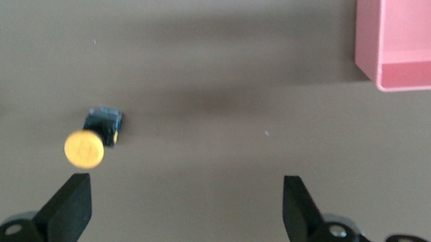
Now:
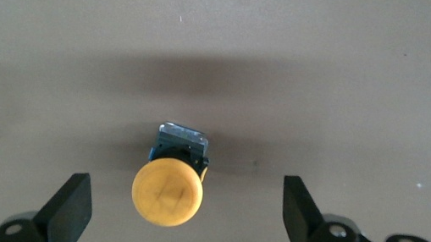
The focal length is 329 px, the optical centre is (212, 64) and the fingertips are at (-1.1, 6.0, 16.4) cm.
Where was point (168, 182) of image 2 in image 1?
[82, 144]
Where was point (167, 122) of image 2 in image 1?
[96, 106]
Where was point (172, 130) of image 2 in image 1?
[98, 111]
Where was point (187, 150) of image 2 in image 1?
[101, 125]
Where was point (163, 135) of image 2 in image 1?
[89, 116]
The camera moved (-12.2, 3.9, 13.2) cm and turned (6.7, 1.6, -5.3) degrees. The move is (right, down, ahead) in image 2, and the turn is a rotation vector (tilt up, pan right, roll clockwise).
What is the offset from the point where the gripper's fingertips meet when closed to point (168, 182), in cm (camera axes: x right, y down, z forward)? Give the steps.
Match in image 1: (82, 144)
Lens distortion: small
Without the rotation = (82, 144) rotated by (-6.7, -1.6, 5.3) degrees = (58, 174)
Parallax in x = 58 - 168 = -110 px
Pixels from centre = 58 - 212 = -154 px
Depth = (focal length * move right - pixels from centre * move ahead) / parallax = (329 * (-12.2) - (-154) * 13.2) / (-110) = (-4013.8 - (-2032.8)) / (-110) = -1981 / (-110) = 18.0 cm
Right of the camera = (x - centre x) * depth / focal length = (168 - 212) * 18.0 / 329 = -2.4 cm
Down from the camera = (y - centre y) * depth / focal length = (182 - 64) * 18.0 / 329 = 6.5 cm
Offset = (right, down, depth) - fingertips = (-2.4, 6.5, 18.0) - (-1.1, 6.0, 16.4) = (-1.3, 0.5, 1.6) cm
If I closed now, would that point be between the fingertips? no
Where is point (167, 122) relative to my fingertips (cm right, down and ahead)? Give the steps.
Match in image 1: (96, 106)
Lens distortion: small
Without the rotation = (96, 106) rotated by (-6.7, -1.6, 5.3) degrees = (78, 135)
Parallax in x = 78 - 167 = -89 px
Pixels from centre = 78 - 212 = -134 px
Depth = (focal length * move right - pixels from centre * move ahead) / parallax = (329 * (-12.2) - (-134) * 13.2) / (-89) = (-4013.8 - (-1768.8)) / (-89) = -2245 / (-89) = 25.2 cm
Right of the camera = (x - centre x) * depth / focal length = (167 - 212) * 25.2 / 329 = -3.4 cm
Down from the camera = (y - centre y) * depth / focal length = (122 - 64) * 25.2 / 329 = 4.4 cm
Offset = (right, down, depth) - fingertips = (-3.4, 4.4, 25.2) - (-1.1, 6.0, 16.4) = (-2.3, -1.6, 8.8) cm
If I closed now, would that point be between the fingertips? no
